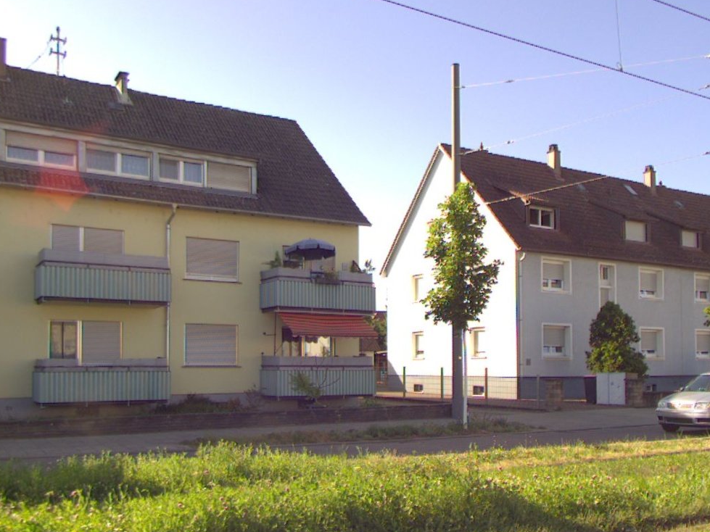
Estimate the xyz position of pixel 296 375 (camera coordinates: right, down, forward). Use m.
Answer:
(-1.71, 3.06, 20.39)

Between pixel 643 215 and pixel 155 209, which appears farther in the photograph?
pixel 643 215

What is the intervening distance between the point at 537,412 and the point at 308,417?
685cm

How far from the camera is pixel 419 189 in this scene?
121ft

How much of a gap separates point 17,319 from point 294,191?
10.3 metres

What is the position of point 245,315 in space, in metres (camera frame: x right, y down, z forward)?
(-3.73, 1.63, 24.12)

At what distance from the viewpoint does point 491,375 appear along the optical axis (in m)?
31.5

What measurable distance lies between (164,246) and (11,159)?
498cm

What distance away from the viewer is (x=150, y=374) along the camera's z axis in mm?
20774

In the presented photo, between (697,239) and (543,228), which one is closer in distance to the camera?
(543,228)

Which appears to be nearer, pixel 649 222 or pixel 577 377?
pixel 577 377

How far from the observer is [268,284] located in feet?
77.5

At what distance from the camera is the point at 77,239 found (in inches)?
846

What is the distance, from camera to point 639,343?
3532 centimetres

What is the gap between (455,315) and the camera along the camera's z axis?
681 inches

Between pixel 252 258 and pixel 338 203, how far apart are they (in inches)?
165

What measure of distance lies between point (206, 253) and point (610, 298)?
1665 cm

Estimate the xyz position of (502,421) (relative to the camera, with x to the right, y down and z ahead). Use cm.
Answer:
(369, 373, 1768)

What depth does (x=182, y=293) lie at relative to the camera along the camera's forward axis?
23.0 metres

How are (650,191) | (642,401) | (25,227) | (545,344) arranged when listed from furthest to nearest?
(650,191), (545,344), (642,401), (25,227)

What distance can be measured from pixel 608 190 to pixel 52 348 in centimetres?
3047

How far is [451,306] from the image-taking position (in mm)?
17466

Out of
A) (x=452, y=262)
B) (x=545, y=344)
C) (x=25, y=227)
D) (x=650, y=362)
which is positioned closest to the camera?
(x=452, y=262)
